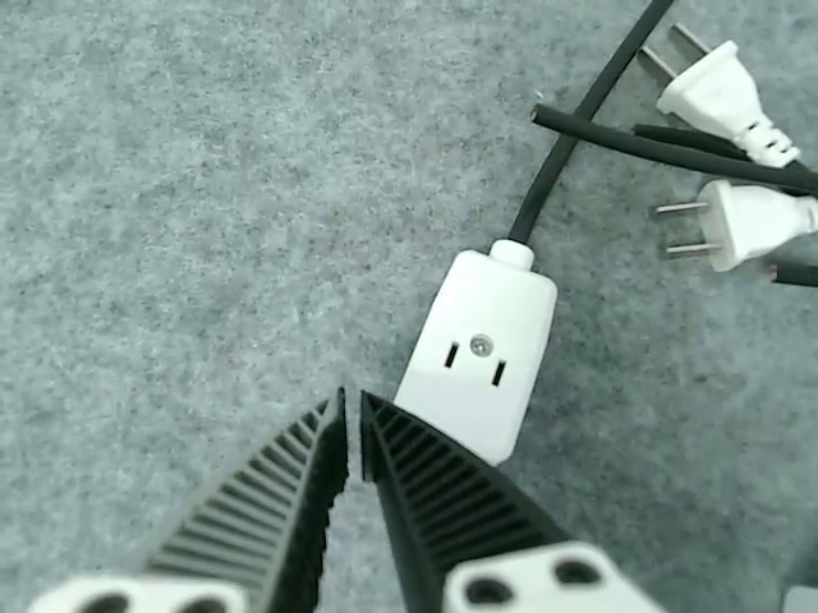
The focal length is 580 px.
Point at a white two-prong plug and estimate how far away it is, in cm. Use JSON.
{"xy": [748, 220], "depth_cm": 15.4}
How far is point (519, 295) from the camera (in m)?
0.14
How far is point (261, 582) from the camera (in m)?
0.07
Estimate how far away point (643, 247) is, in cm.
16.6
